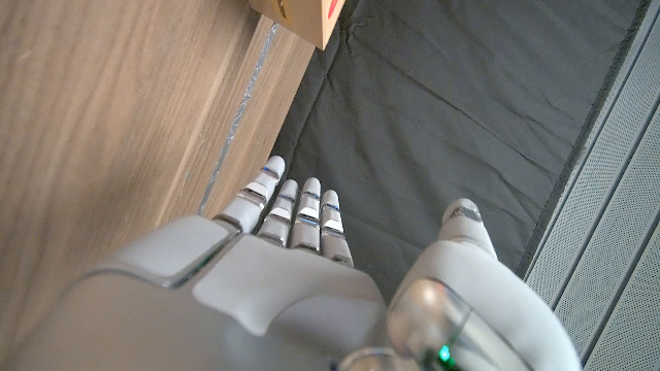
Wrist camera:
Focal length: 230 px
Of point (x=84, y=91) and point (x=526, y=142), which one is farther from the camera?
Point (x=526, y=142).
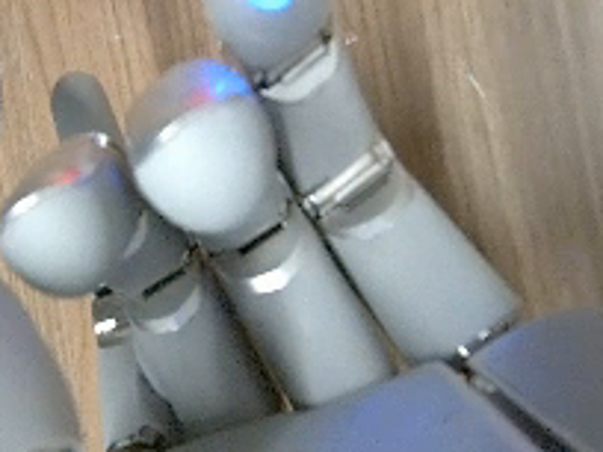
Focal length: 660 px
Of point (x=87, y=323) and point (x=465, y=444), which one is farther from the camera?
Point (x=87, y=323).
